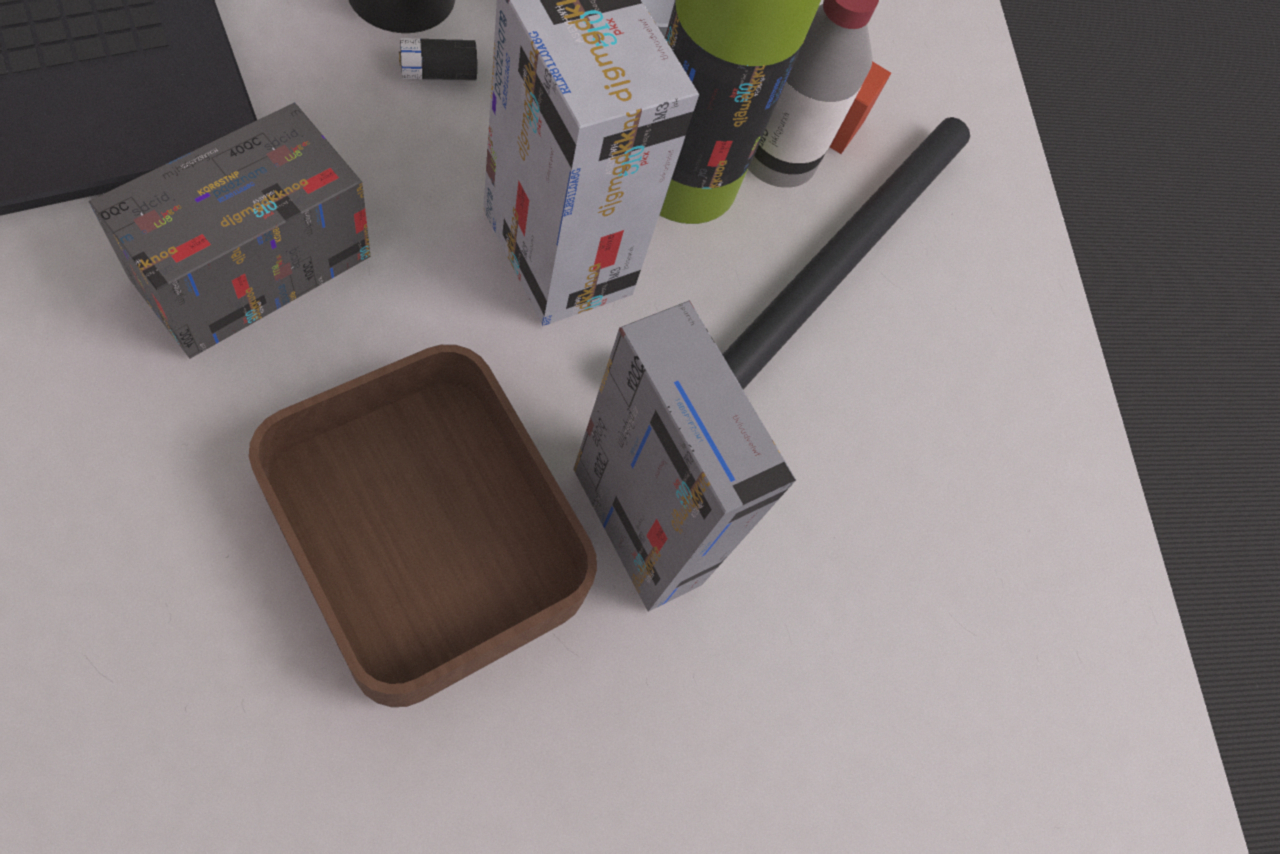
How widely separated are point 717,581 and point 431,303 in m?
0.24

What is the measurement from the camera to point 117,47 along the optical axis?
2.144 feet

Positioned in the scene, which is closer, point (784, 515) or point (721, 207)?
point (784, 515)

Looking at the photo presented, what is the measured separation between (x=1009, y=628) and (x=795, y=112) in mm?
347

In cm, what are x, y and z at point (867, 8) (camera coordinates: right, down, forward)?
(13.2, -24.3, 59.4)

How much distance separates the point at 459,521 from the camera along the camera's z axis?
0.58 meters

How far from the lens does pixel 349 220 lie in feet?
1.94

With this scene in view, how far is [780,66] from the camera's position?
568 millimetres

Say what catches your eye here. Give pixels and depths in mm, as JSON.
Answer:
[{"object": "bottle", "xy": [816, 93], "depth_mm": 635}]

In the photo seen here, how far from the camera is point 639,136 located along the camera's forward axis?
50.1 centimetres

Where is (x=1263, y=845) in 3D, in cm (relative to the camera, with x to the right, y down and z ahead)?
(90.6, 60.8, 148.8)

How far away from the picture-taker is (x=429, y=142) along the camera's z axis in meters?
0.68

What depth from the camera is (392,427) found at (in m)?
0.59

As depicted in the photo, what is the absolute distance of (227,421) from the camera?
22.92 inches

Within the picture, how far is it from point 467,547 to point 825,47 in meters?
0.36

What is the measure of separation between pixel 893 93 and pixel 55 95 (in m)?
0.57

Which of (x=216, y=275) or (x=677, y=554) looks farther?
(x=216, y=275)

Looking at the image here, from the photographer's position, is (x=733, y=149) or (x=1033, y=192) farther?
(x=1033, y=192)
